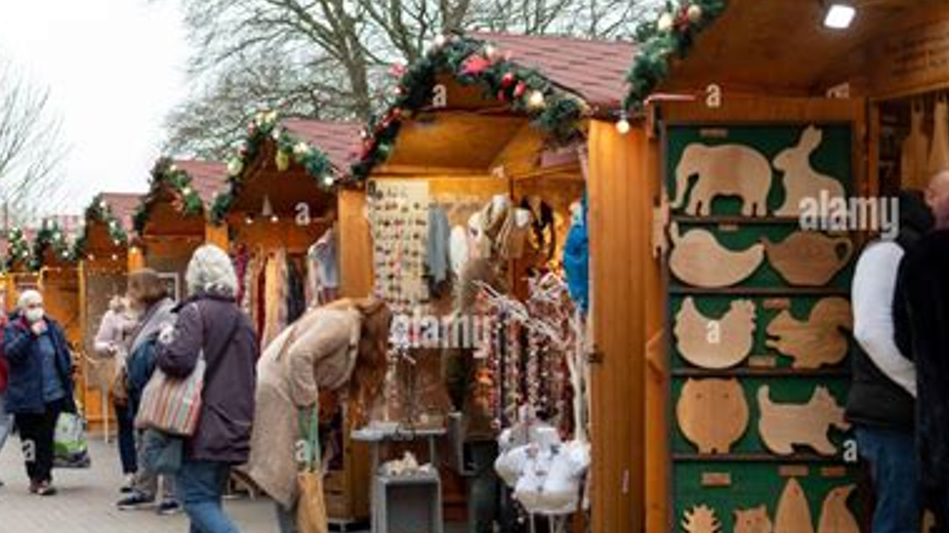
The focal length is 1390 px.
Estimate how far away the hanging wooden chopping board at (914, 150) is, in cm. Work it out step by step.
Endpoints: (919, 101), (911, 189)
True size ≈ 40.1 cm
Apparent size = √((919 - 911)² + (189 - 101)²) = 88 px
Distance from the camera = focal length · true size / apparent size = 1390 · 40.1 / 88 = 633.4 cm
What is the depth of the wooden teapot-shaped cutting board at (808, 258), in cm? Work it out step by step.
Endpoints: (764, 248), (852, 252)
True size ≈ 38.8 cm
Apparent size = √((852 - 764)² + (252 - 248)²) = 88 px
Distance from the camera = focal length · true size / apparent size = 1390 · 38.8 / 88 = 612.9 cm
